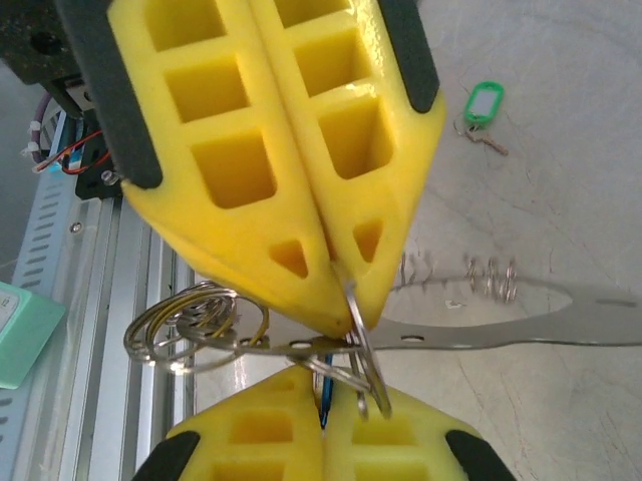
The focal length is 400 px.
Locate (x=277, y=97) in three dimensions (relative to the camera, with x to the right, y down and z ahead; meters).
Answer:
(-0.006, -0.022, 0.060)

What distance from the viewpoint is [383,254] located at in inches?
2.44

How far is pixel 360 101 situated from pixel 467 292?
0.20 m

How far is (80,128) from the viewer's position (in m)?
0.40

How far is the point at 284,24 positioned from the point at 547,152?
26.2 centimetres

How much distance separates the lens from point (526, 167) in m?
0.27

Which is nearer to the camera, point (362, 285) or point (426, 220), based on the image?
point (362, 285)

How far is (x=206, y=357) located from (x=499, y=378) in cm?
17.1

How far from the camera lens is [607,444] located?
0.607ft

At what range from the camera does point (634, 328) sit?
0.677 feet

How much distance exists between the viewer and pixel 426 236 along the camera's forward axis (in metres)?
0.26

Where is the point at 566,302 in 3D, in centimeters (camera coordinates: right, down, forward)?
(14.0, 3.4, 22.0)

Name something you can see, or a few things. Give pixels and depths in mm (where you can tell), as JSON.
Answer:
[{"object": "tiny mint-green-headed key", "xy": [484, 102], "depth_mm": 296}, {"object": "keyring", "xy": [191, 327]}, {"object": "tiny blue-headed key", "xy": [324, 411], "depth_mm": 70}, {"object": "rail", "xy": [111, 261], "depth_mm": 301}]

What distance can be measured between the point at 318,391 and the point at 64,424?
9.58 inches

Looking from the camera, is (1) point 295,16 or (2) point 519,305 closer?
(1) point 295,16

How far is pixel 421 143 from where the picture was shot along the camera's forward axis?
0.205 ft

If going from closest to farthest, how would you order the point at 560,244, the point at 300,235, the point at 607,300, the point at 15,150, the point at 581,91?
the point at 300,235 → the point at 607,300 → the point at 560,244 → the point at 581,91 → the point at 15,150

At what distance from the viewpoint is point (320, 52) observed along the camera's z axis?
6.2cm
